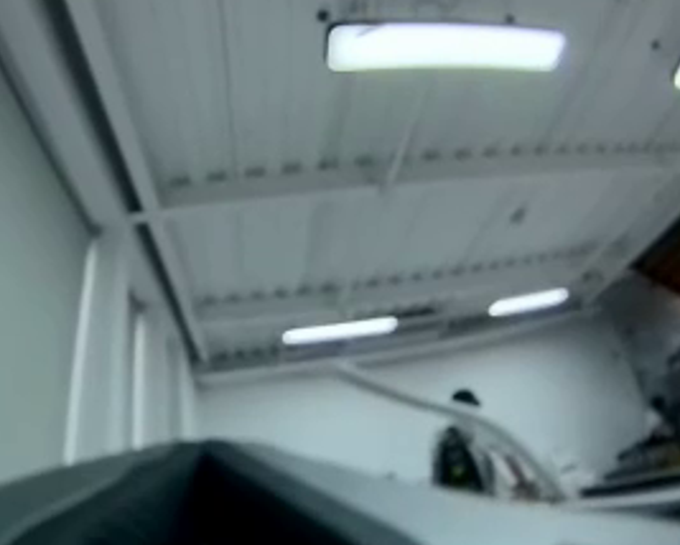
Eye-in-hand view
The distance from the camera to the spot at pixel [230, 156] is 2.1 m.
The distance from the camera to the spot at pixel [230, 345] is 4.4 m.
The distance from the camera to the spot at pixel [281, 225] is 2.7 m.
